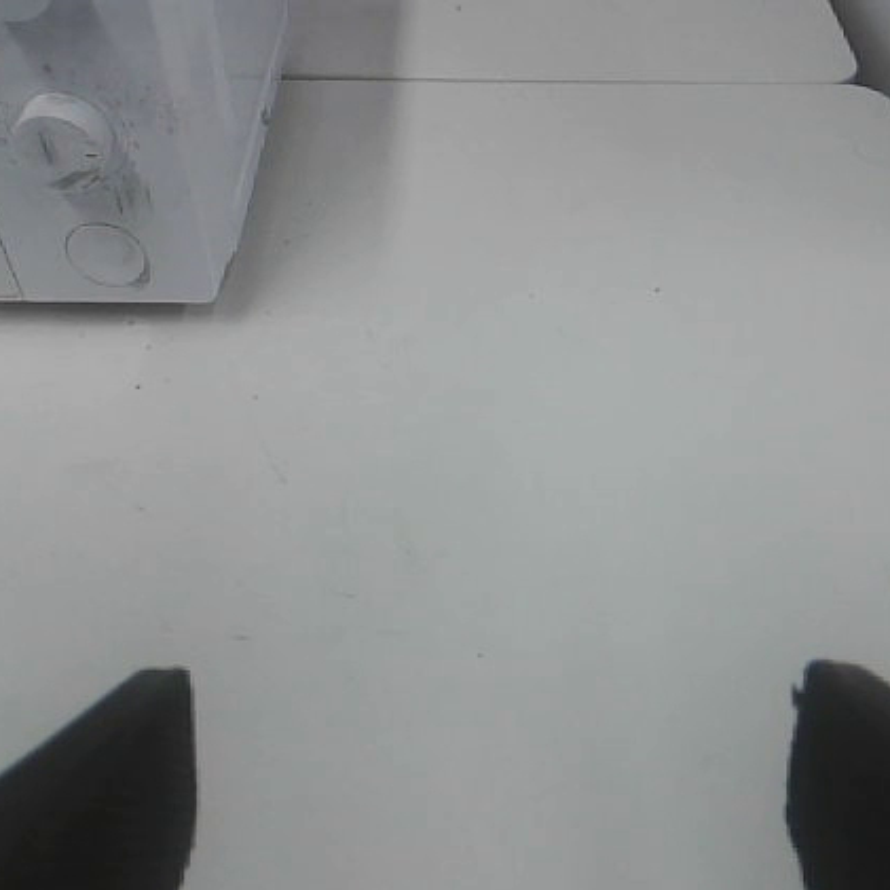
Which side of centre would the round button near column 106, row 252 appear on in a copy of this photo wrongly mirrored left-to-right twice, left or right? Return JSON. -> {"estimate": "left"}
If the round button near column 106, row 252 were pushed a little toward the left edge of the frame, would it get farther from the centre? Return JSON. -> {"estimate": "yes"}
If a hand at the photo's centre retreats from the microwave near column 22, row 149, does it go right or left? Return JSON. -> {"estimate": "right"}
